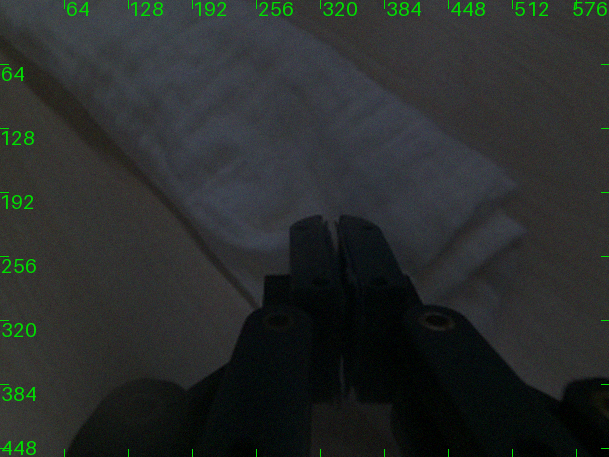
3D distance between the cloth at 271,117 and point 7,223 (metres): 0.10
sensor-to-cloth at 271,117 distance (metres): 0.13
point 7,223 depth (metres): 0.14
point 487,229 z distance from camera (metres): 0.10
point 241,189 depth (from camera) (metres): 0.11
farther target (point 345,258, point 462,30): point 462,30
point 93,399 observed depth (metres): 0.11
